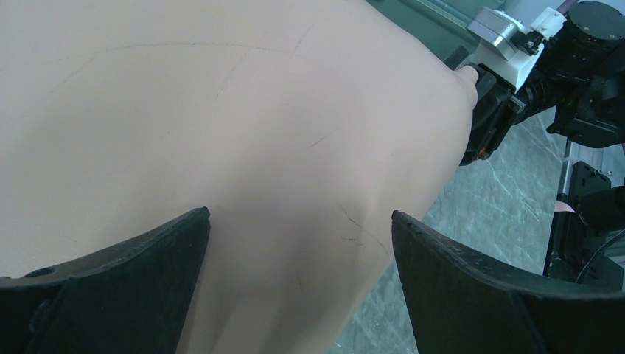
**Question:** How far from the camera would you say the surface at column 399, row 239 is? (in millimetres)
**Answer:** 135

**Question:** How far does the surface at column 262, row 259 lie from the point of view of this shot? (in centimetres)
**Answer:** 17

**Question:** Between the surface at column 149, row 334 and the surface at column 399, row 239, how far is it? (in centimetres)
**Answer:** 10

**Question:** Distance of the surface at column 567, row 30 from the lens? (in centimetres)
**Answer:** 30

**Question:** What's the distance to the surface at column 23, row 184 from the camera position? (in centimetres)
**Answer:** 15

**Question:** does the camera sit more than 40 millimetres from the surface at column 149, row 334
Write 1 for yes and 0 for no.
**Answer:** 1

